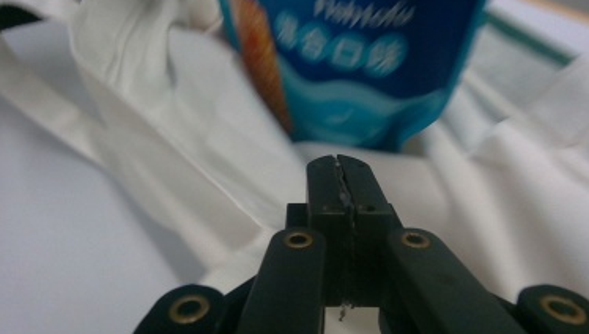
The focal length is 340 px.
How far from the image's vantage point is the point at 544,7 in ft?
1.11

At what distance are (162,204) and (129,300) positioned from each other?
0.179 feet

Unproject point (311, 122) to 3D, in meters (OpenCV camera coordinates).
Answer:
(0.009, -0.023, 0.178)

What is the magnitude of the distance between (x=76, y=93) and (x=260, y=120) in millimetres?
189

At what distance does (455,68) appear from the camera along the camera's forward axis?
0.450 feet

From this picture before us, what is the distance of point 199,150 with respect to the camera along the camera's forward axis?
0.20 meters

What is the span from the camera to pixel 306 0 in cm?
13.5

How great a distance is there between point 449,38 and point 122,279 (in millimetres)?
200

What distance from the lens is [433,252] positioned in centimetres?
6.6

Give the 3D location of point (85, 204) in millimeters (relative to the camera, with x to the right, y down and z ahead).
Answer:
(-133, 24, 222)

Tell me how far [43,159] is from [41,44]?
0.15m

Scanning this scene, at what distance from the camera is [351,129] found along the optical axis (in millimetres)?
170

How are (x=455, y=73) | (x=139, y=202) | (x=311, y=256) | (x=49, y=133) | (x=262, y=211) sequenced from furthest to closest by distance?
(x=49, y=133) → (x=139, y=202) → (x=262, y=211) → (x=455, y=73) → (x=311, y=256)

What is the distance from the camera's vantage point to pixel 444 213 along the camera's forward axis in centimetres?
17.5

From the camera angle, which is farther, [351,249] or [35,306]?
[35,306]

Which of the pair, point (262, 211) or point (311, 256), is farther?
point (262, 211)

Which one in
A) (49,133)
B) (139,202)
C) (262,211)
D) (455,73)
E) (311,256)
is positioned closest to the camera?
(311,256)

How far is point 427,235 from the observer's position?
72 mm

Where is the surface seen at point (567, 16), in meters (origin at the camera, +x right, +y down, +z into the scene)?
(0.270, -0.149, 0.325)

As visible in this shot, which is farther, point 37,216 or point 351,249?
point 37,216

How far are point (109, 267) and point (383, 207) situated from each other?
0.578 ft

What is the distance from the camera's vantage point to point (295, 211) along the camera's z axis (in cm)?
9.2
